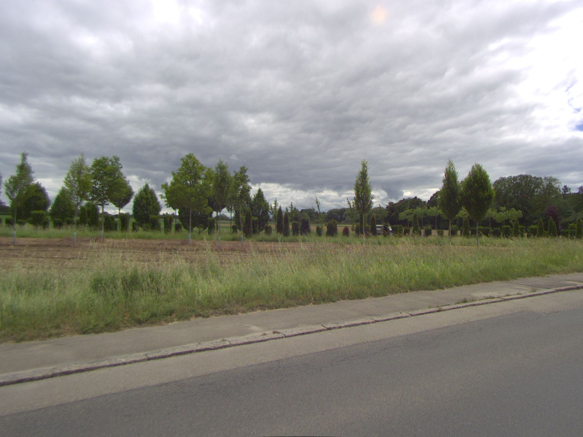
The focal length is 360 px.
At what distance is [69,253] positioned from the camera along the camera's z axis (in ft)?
48.8

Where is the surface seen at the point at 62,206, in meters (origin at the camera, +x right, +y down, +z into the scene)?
(-25.89, -1.27, 41.40)

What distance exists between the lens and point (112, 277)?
249 inches

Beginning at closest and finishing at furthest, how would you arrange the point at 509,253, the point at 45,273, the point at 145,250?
the point at 45,273
the point at 509,253
the point at 145,250

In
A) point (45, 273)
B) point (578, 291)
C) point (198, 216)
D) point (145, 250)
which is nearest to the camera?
point (45, 273)

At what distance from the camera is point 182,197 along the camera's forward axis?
22757 millimetres

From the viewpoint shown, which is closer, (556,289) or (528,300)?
(528,300)

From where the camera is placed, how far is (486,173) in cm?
2214

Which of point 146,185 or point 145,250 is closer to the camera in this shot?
point 145,250

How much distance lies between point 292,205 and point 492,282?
33374mm

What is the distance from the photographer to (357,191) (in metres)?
19.8

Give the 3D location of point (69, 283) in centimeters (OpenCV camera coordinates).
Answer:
(-434, 122, 715)

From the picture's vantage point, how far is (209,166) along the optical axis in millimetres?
23076

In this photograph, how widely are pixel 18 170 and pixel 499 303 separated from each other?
23948mm

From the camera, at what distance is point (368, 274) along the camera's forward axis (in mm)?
7930

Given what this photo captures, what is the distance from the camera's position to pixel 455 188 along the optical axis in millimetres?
22418

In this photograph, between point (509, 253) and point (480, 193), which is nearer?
point (509, 253)

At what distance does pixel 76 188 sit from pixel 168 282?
16888 millimetres

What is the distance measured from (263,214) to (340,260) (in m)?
31.4

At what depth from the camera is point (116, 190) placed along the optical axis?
22.9 metres

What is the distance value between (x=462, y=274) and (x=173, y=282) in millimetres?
7252

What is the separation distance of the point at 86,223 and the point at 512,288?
40.0m

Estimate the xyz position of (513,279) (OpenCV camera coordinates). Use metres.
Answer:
(5.97, 1.57, 9.44)
